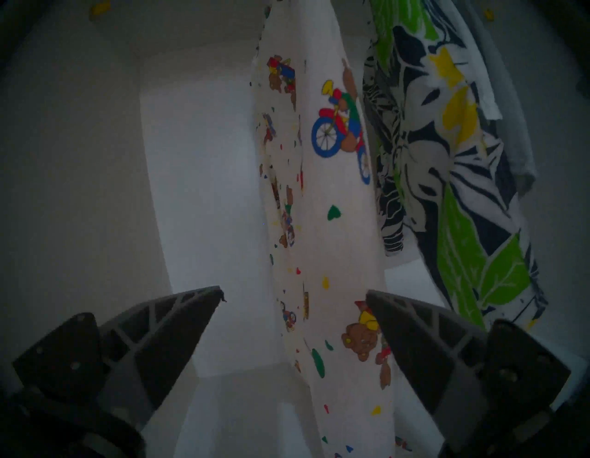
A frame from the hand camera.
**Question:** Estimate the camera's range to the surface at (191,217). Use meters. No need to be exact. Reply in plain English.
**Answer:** The z-distance from the camera to the surface at (191,217) is 0.59 meters.

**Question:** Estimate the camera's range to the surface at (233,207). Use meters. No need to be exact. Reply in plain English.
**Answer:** The z-distance from the camera to the surface at (233,207) is 0.60 meters.

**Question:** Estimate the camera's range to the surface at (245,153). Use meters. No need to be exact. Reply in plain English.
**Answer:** The z-distance from the camera to the surface at (245,153) is 0.59 meters.

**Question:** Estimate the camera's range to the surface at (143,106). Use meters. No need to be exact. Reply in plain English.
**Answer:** The z-distance from the camera to the surface at (143,106) is 0.53 meters.

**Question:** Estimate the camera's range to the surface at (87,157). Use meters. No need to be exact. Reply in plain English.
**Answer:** The z-distance from the camera to the surface at (87,157) is 0.33 meters.

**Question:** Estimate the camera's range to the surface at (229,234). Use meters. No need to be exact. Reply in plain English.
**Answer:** The z-distance from the camera to the surface at (229,234) is 0.61 meters.

